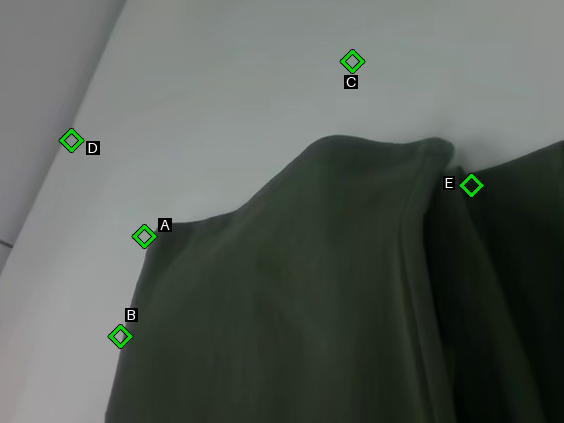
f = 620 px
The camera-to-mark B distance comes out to 478 mm.
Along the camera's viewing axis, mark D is 785 mm out.
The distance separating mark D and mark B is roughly 386 mm.
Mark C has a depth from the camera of 419 mm.
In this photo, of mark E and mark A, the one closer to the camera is mark E.
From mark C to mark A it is 230 mm.
